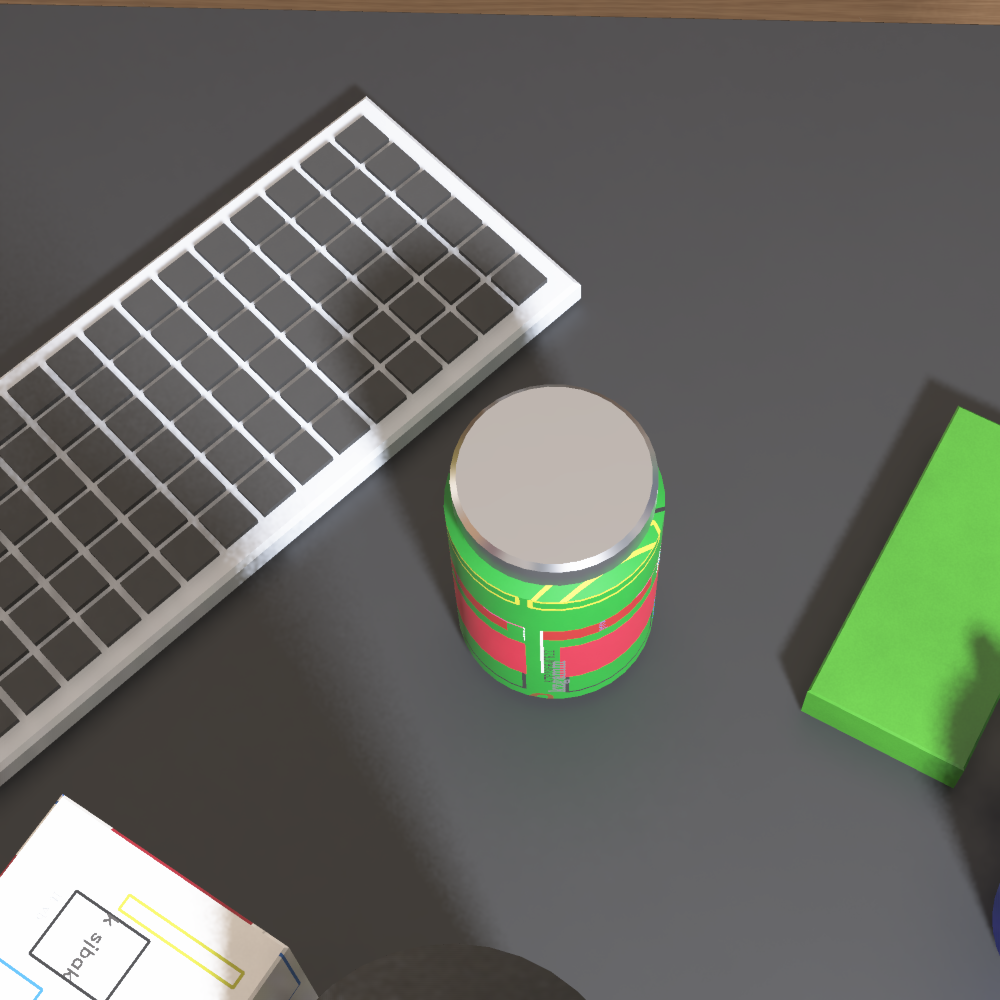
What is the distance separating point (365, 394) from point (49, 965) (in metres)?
0.33

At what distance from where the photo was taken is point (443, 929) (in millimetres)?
688

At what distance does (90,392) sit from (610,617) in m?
0.24

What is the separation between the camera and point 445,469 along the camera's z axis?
764mm

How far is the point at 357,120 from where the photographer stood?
0.81 m

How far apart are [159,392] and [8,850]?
0.603 ft

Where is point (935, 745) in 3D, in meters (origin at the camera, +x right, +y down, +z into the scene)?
(0.153, 0.086, 0.687)

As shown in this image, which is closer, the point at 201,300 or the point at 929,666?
the point at 929,666

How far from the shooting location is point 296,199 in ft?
2.62

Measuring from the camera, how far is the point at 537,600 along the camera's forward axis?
632 mm

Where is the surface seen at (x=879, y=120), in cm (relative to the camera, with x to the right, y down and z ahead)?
(16.1, -16.1, 82.8)

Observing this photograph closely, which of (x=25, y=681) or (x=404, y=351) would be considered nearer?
(x=25, y=681)

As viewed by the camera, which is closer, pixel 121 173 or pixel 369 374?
pixel 369 374

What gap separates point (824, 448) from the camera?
0.76 meters

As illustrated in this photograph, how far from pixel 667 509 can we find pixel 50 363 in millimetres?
249

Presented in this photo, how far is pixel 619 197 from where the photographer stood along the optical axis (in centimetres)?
81.5

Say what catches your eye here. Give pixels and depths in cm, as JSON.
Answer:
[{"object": "jar", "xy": [555, 539], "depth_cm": 61.9}]

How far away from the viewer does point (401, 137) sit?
81.4 cm
